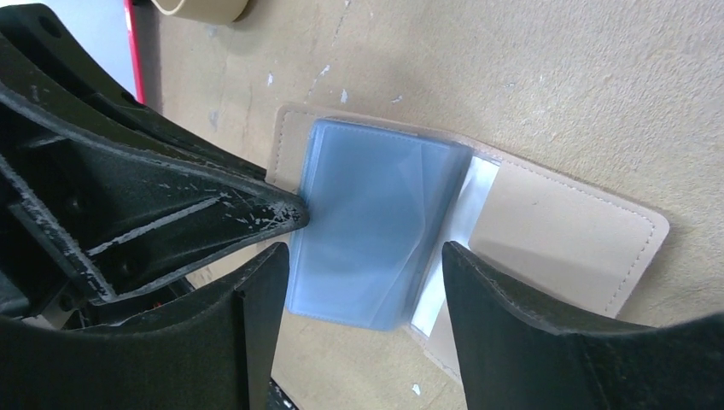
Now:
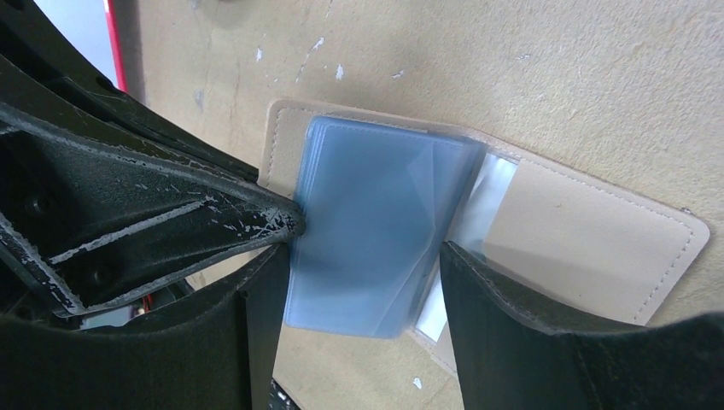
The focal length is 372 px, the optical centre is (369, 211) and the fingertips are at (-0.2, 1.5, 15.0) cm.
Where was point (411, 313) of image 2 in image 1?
[405, 310]
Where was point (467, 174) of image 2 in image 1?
[456, 176]
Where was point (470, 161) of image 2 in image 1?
[458, 163]
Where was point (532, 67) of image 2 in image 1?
[516, 95]
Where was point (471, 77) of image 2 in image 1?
[463, 102]
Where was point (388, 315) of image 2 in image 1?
[382, 307]
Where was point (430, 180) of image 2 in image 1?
[420, 178]
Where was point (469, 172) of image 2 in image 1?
[457, 173]
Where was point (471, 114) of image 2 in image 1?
[463, 135]
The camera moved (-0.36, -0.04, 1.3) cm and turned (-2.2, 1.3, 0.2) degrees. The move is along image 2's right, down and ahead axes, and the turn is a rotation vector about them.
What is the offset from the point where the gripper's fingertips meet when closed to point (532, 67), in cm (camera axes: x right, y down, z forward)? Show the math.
Same point in image 1: (516, 95)
Lens distortion: small
With the camera's turn undone = (516, 95) rotated by (2.2, -1.3, -0.2) degrees = (508, 80)
Shift in x = 508 - 532 = -24 px
Pixels from centre = 508 - 369 = 139 px
Depth = (focal length * move right - pixels from centre * move ahead) / shift = (372 * (-0.36) - 139 * 1.3) / (-24) = (-133.92 - 180.7) / (-24) = -314.62 / (-24) = 13.1 cm
Right of the camera = (x - centre x) * depth / focal length = (532 - 369) * 13.1 / 372 = 5.7 cm
Down from the camera = (y - centre y) * depth / focal length = (67 - 211) * 13.1 / 372 = -5.1 cm
Offset = (right, down, depth) - fingertips = (5.7, -5.1, 13.1) - (-0.2, 1.5, 15.0) = (5.9, -6.6, -1.9) cm
Between the fingers? no
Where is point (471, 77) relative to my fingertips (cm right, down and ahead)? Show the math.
Same point in image 1: (463, 102)
Lens distortion: small
With the camera's turn undone = (463, 102) rotated by (2.2, -1.3, -0.2) degrees = (455, 87)
Shift in x = 455 - 471 = -16 px
Pixels from centre = 455 - 369 = 86 px
Depth = (focal length * move right - pixels from centre * move ahead) / shift = (372 * (-0.36) - 86 * 1.3) / (-16) = (-133.92 - 111.8) / (-16) = -245.72 / (-16) = 15.4 cm
Right of the camera = (x - centre x) * depth / focal length = (471 - 369) * 15.4 / 372 = 4.2 cm
Down from the camera = (y - centre y) * depth / focal length = (77 - 211) * 15.4 / 372 = -5.5 cm
Offset = (right, down, depth) - fingertips = (4.2, -5.5, 15.4) - (-0.2, 1.5, 15.0) = (4.4, -7.0, 0.4) cm
Between the fingers? no
